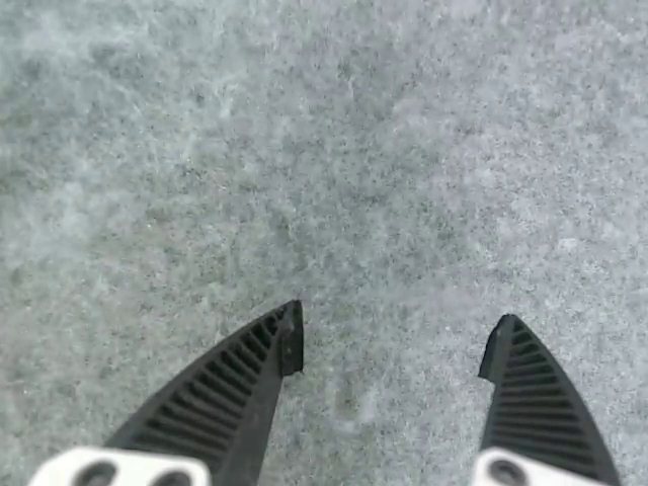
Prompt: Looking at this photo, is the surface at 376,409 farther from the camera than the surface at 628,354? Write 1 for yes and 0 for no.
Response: 0

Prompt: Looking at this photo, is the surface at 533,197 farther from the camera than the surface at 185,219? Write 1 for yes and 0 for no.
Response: 1

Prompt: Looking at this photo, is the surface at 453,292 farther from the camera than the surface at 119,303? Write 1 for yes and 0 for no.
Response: 1

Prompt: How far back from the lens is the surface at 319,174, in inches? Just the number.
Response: 6.8

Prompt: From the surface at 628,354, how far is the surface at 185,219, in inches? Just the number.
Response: 7.4

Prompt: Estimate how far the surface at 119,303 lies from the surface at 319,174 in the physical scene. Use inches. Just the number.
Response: 3.2

